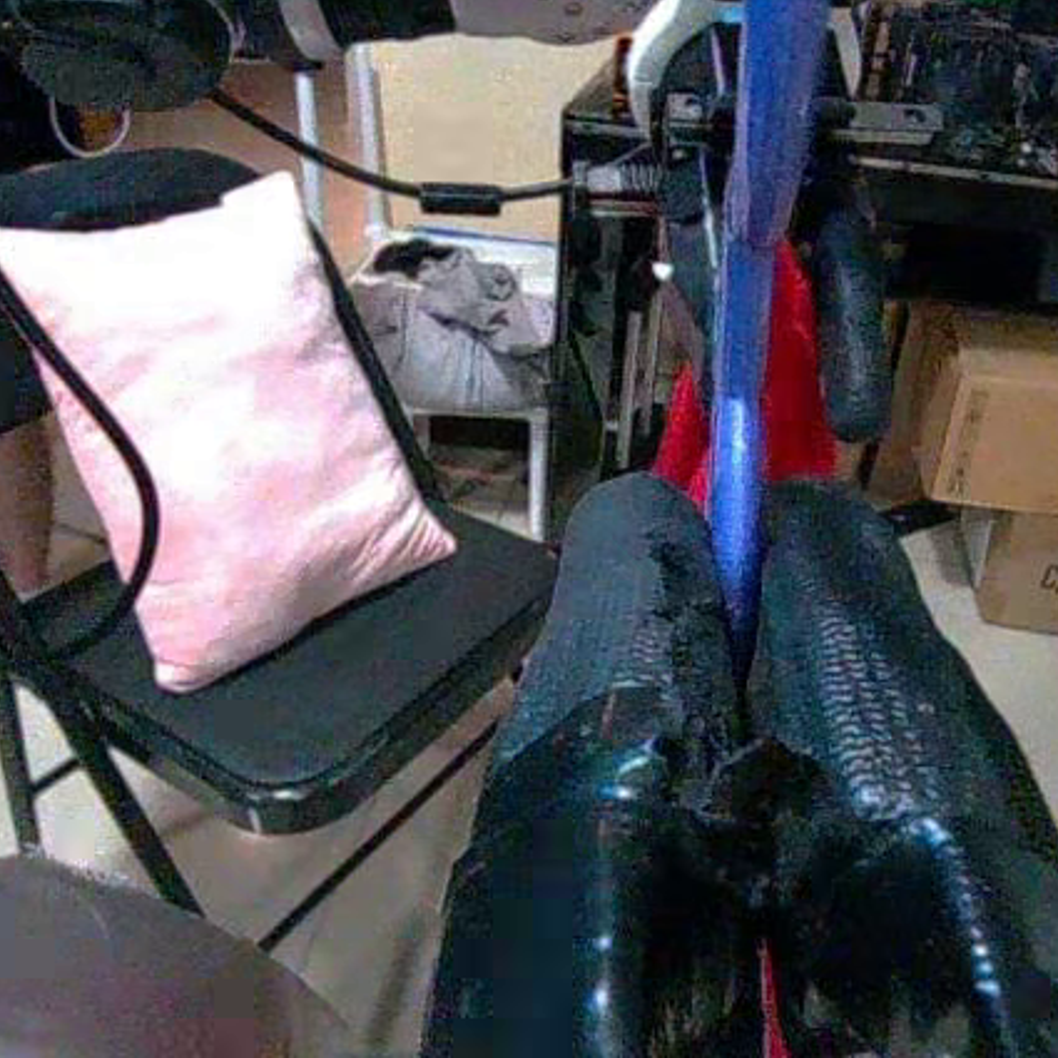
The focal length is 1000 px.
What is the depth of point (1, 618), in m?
0.771
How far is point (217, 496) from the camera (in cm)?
79.7
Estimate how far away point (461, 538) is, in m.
0.964
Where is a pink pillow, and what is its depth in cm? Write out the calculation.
Location: (195, 317)
Opposite edges: (155, 225), (309, 622)
Span in the image = √((309 - 155)² + (622 - 225)²) = 426 px
Actual span ≈ 35.0 cm
Depth = focal length × actual span / span in the image = 1000 × 35.0 / 426 = 82.2 cm
